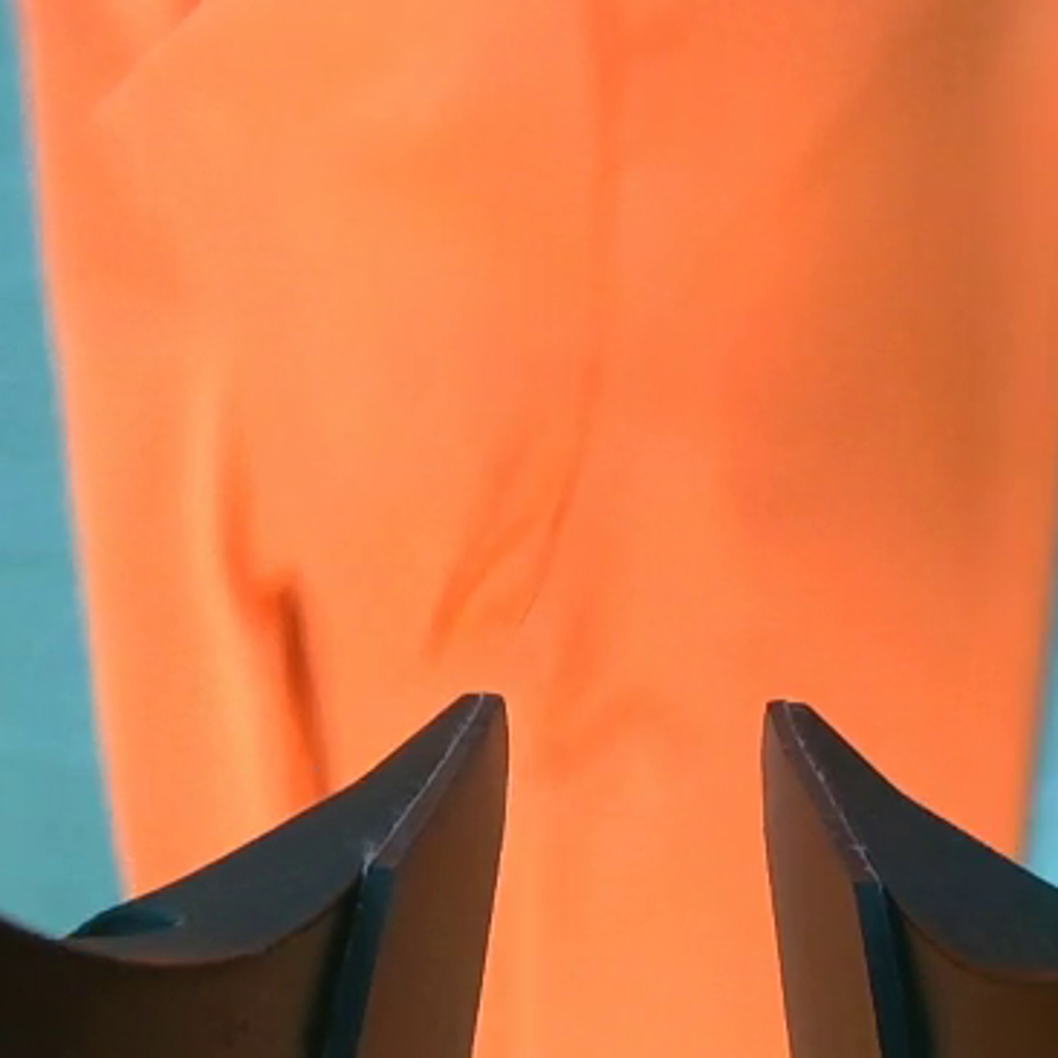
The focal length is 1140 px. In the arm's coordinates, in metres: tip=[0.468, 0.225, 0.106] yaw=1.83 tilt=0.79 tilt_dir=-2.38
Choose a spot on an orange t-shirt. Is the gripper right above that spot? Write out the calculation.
Orange t-shirt: pixel (565, 284)
Spot straight below the gripper: (829, 598)
Error right in the image: about -0.058 m
Error up in the image: about 0.062 m
Image right, in the arm's axes = (cos(yaw), sin(yaw)) = (cos(1.83), sin(1.83)) = (-0.256, 0.967)
Image up, in the arm's axes = (-sin(yaw), cos(yaw)) = (-0.967, -0.256)
Move = error right * image right + error up * image up = -0.058 * (-0.256, 0.967) + 0.062 * (-0.967, -0.256) = (-0.045, -0.072) m
Target = tip + move = (0.468, 0.225) + (-0.045, -0.072) = (0.423, 0.153) m
Distance to move = sqrt((-0.045)^2 + (-0.072)^2) = 0.085 m
Lined up (within 0.02 m)? 0.085 >= 0.02, so no
